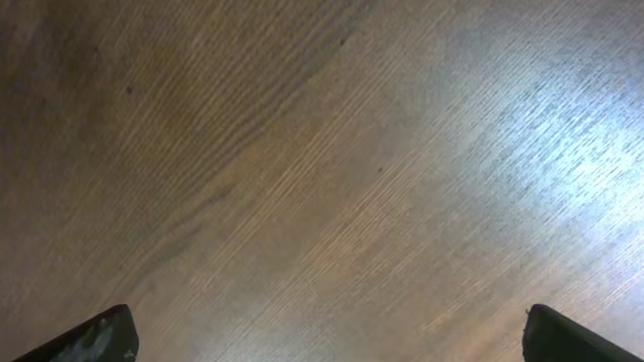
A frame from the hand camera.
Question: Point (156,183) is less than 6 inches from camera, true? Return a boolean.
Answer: false

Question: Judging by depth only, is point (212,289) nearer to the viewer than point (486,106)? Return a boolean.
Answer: false

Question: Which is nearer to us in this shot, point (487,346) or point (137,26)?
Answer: point (137,26)

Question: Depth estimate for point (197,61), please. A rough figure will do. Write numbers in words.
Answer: eight inches

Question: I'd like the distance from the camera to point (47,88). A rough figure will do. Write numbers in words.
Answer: nine inches

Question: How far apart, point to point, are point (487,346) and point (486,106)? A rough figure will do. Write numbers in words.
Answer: eight inches

